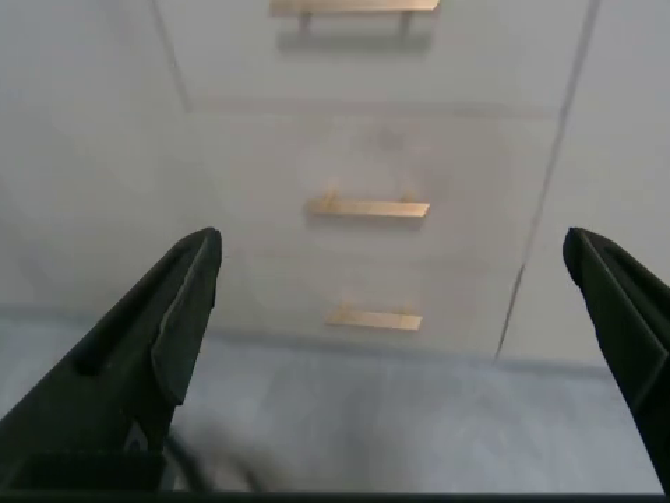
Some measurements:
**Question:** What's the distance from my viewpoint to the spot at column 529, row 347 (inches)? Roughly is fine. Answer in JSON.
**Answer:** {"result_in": 29}

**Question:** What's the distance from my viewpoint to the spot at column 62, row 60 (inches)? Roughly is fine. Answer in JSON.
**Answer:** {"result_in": 20}

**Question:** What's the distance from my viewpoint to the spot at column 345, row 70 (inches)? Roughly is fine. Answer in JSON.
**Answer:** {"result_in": 18}

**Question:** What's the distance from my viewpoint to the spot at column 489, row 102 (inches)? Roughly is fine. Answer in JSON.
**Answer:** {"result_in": 17}

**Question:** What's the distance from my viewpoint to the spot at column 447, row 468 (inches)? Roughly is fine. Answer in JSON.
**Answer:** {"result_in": 28}

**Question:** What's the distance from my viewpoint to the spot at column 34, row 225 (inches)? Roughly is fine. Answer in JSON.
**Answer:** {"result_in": 29}

